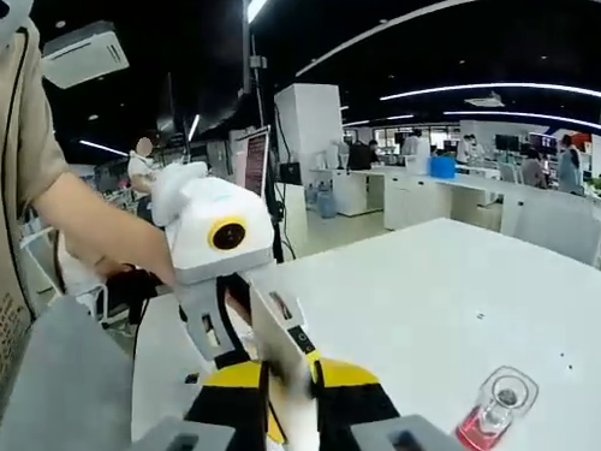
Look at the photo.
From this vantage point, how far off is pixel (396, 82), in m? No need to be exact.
Roughly 4.3 metres.
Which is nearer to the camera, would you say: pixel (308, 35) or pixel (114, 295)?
Pixel (114, 295) is nearer.
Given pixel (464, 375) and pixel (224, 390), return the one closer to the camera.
Pretty sure it's pixel (224, 390).
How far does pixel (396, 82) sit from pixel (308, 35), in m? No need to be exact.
They're about 2.4 metres apart.
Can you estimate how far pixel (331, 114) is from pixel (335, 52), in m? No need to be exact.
They're about 1.5 metres apart.
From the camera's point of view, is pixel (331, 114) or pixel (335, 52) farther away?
That's pixel (331, 114).
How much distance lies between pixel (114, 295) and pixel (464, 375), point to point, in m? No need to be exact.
It comes to 1.6 metres.
